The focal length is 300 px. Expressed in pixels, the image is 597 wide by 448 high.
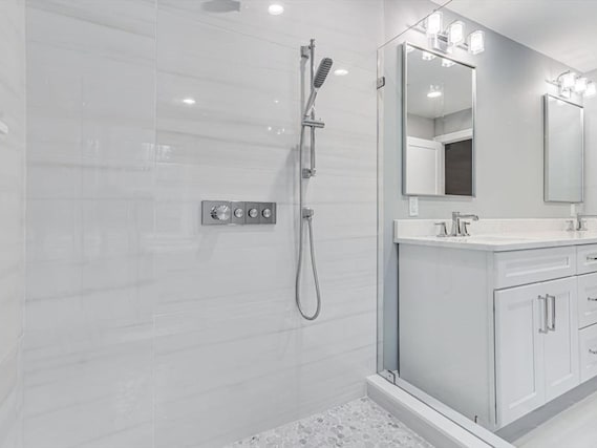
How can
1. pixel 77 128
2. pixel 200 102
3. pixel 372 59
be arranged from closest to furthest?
pixel 77 128 < pixel 200 102 < pixel 372 59

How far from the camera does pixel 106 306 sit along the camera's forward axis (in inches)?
45.0

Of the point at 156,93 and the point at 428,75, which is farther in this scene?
the point at 428,75

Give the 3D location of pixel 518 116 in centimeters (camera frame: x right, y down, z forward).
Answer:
(122, -59, 171)

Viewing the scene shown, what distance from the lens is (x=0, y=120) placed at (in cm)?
84

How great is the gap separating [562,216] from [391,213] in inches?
30.0

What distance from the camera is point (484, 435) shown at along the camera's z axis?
1.28m

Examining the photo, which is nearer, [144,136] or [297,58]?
[144,136]

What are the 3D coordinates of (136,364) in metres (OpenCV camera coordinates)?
(-0.64, 0.55, 1.19)

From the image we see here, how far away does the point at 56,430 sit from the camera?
1.06m

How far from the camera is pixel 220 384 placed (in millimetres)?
1344

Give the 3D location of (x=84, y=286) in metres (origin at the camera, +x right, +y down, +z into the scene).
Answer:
(-0.79, 0.23, 1.11)

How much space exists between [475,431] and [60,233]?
183cm

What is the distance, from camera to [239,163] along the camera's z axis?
139 cm

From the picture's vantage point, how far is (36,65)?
1043 mm

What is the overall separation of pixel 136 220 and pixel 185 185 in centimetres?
24

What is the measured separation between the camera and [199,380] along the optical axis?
130 cm

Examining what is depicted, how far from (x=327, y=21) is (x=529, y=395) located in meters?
2.06

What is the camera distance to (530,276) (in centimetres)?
139

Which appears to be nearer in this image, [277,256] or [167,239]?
[167,239]

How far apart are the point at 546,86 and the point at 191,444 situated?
235cm

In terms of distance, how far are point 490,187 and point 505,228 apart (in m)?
0.25

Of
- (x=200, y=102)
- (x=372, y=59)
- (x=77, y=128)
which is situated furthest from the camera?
(x=372, y=59)
